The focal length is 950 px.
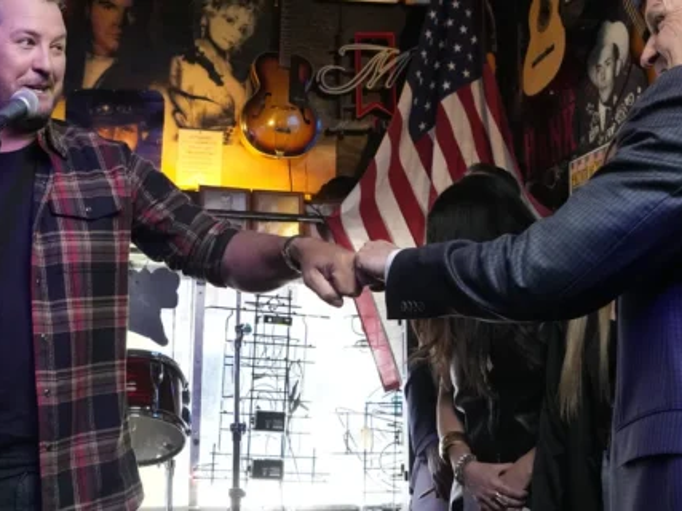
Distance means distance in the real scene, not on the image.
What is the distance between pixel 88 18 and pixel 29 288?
4859 millimetres

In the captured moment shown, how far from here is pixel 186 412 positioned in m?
5.39

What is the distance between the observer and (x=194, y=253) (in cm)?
210

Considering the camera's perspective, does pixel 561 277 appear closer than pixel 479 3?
Yes

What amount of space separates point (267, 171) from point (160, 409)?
2075 millimetres

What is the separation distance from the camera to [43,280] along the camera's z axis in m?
1.86

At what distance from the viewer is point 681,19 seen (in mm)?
1824

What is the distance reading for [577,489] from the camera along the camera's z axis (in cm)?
317

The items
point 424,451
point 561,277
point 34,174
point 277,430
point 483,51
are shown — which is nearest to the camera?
point 561,277

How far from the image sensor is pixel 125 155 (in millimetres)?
2128

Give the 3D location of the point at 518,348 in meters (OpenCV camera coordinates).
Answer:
(0.69, 0.36, 3.71)

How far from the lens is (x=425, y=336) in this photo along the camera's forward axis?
399 centimetres

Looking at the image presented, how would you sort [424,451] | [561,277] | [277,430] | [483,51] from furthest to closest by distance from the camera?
1. [277,430]
2. [483,51]
3. [424,451]
4. [561,277]

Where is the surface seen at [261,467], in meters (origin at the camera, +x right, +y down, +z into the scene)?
(-0.54, 1.43, 6.36)

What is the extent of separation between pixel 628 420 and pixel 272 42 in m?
5.34

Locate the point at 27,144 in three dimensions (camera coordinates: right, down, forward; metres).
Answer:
(-0.68, -0.24, 2.04)

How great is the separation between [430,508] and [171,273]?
101 inches

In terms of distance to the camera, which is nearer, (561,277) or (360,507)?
(561,277)

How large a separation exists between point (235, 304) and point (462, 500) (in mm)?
3148

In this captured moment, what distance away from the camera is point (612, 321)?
356 cm

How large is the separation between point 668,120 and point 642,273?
261mm

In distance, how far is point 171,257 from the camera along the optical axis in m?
2.14

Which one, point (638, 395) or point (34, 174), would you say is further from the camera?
point (34, 174)
